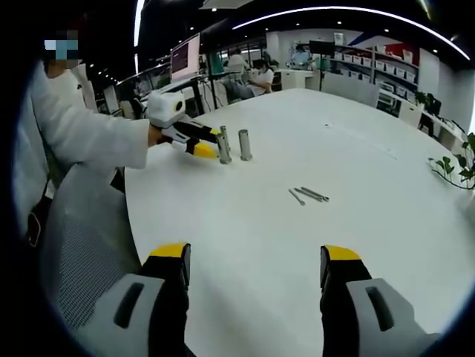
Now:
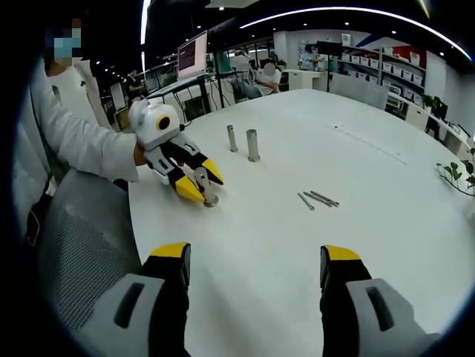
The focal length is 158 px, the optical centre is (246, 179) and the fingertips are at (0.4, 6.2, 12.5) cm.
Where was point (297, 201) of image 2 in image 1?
[288, 197]
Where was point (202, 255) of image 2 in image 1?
[201, 255]
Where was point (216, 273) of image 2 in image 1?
[212, 270]
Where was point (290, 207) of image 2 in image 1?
[282, 205]
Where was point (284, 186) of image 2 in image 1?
[276, 183]
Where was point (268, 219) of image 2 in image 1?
[260, 215]
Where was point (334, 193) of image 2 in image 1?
[324, 189]
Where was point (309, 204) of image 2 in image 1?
[300, 200]
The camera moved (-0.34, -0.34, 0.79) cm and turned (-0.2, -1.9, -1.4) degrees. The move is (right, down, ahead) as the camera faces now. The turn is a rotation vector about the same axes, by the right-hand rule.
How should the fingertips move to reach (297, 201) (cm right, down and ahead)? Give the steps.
Same point in image 1: (288, 197)
Lens distortion: small
With the camera's turn undone = (288, 197) rotated by (0.2, 1.9, 1.4) degrees = (293, 198)
Parallax in x = 293 - 297 = -4 px, too small to triangulate
Estimated depth ≈ 23.6 cm
Right of the camera ≈ 7.9 cm
Down from the camera ≈ 3.3 cm
From the fingertips = (right, down, depth) - fingertips = (7.9, 3.3, 23.6) - (0.4, 6.2, 12.5) = (7.5, -2.9, 11.1) cm
Between the fingers? no
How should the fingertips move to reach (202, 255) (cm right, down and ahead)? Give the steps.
Same point in image 1: (201, 255)
Lens distortion: too large to triangulate
Estimated depth ≈ 18.5 cm
Right of the camera ≈ -5.9 cm
Down from the camera ≈ 10.0 cm
From the fingertips = (right, down, depth) - fingertips = (-5.9, 10.0, 18.5) - (0.4, 6.2, 12.5) = (-6.3, 3.8, 6.0) cm
Between the fingers? no
